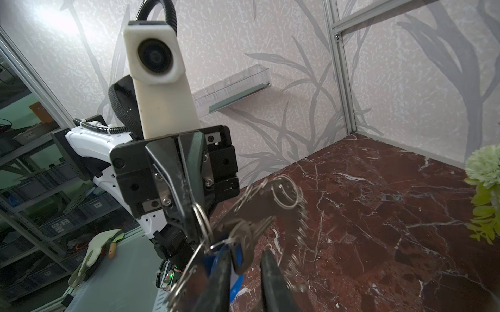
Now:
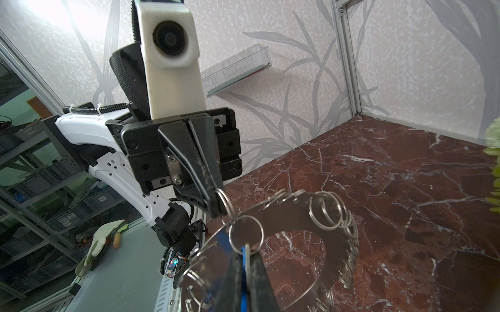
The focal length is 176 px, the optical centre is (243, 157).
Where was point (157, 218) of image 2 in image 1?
[155, 232]
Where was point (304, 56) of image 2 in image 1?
[302, 77]
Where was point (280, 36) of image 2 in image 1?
[279, 57]
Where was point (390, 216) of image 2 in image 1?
[381, 237]
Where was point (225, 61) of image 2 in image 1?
[227, 79]
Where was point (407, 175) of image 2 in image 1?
[398, 196]
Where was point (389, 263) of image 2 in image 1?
[379, 284]
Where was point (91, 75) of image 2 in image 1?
[97, 88]
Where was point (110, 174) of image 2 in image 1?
[113, 186]
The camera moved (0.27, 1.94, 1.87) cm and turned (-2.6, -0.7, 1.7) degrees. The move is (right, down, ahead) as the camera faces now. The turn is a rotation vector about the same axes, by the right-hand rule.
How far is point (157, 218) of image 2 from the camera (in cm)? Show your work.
Match in image 1: (155, 232)
Lens distortion: small
Without the rotation = (155, 232) rotated by (2.6, 0.7, -1.7) degrees = (161, 225)
Shift in y = 225 - 218 = 7 px, too small to triangulate
Estimated depth ≈ 44.0 cm
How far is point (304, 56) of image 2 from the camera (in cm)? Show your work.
Match in image 1: (302, 77)
Lens distortion: small, but non-square pixels can throw off triangulation
Estimated depth ≈ 67.8 cm
